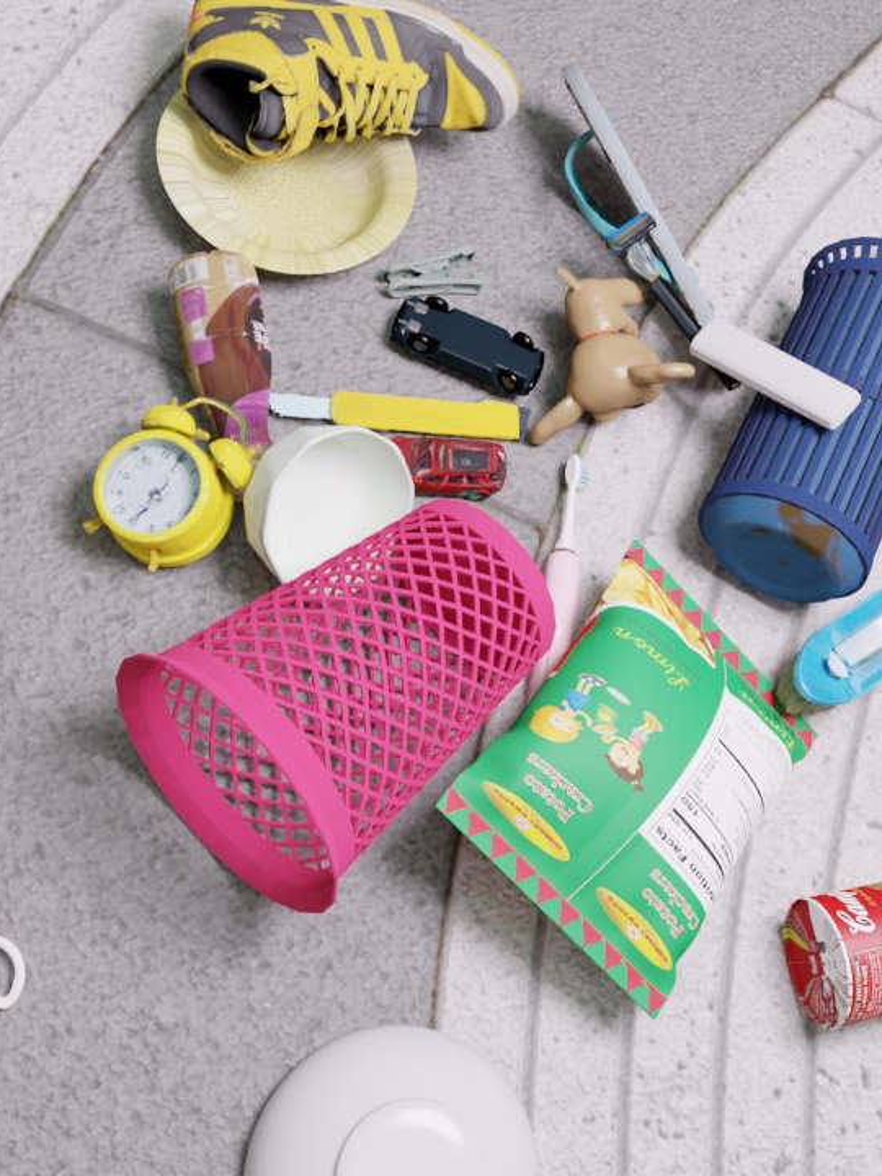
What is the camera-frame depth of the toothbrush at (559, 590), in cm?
104.8
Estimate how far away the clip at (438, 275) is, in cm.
111.1
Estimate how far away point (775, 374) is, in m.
1.039
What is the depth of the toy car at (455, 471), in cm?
105.3
